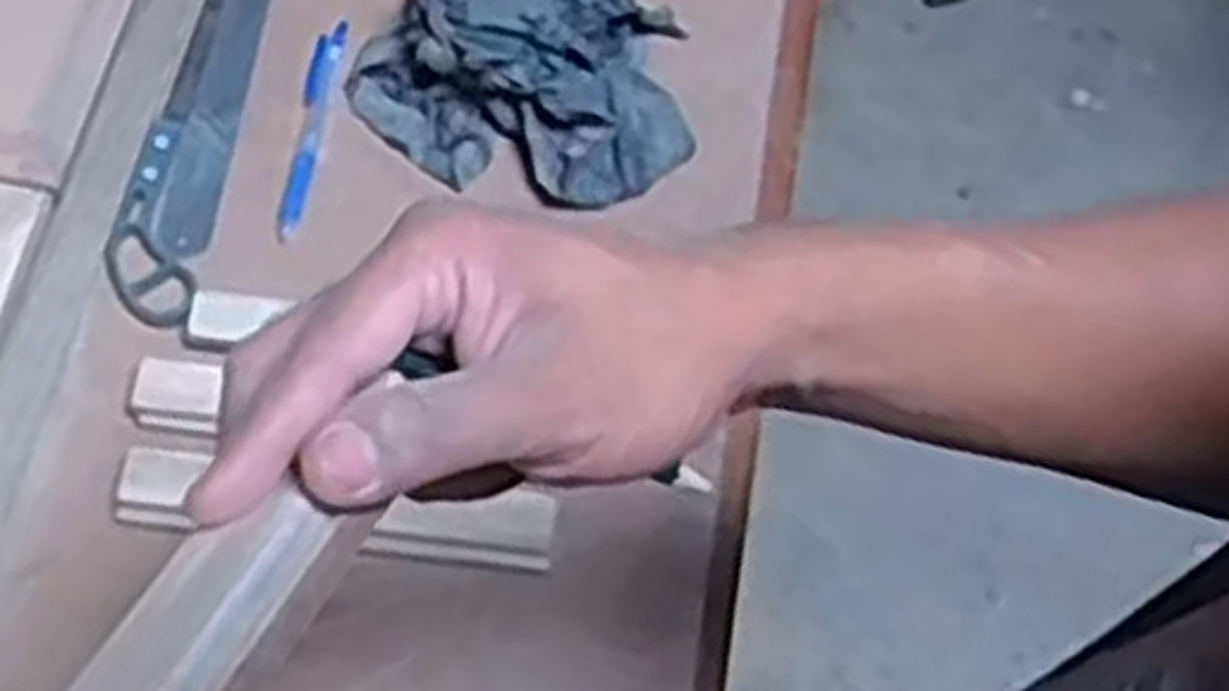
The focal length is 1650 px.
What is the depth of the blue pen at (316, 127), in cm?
87.3
